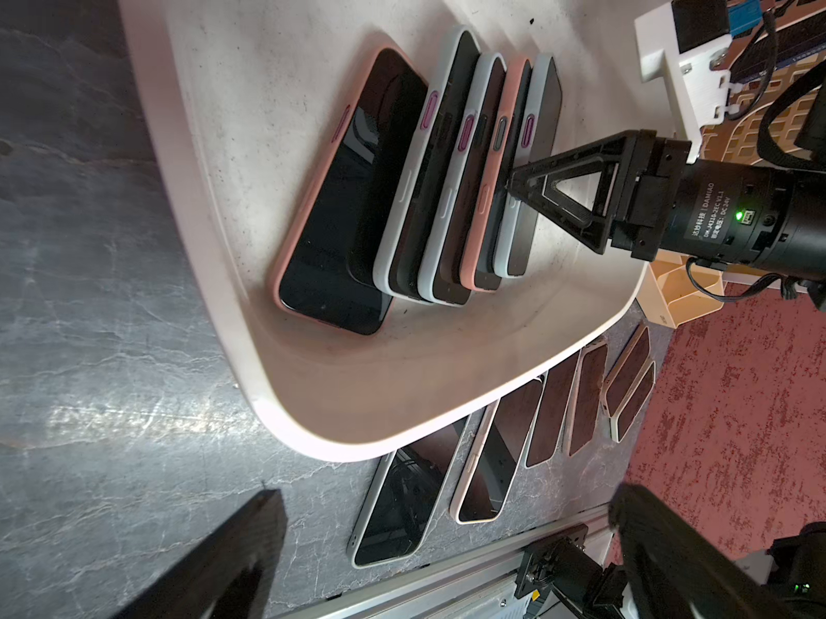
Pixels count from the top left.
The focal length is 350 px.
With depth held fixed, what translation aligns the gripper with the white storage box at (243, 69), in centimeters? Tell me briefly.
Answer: The move is 9.5 centimeters to the left and 10.7 centimeters up.
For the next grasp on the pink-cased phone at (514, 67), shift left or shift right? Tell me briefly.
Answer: Right!
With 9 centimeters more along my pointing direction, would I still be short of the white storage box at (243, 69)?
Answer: Yes.
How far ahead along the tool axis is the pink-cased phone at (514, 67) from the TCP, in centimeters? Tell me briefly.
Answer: The pink-cased phone at (514, 67) is 21.7 centimeters ahead.
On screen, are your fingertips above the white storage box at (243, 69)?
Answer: No.
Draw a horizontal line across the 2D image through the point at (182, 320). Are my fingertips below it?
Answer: Yes.
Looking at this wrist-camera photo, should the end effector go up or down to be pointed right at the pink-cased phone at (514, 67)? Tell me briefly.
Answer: Needs to go up.
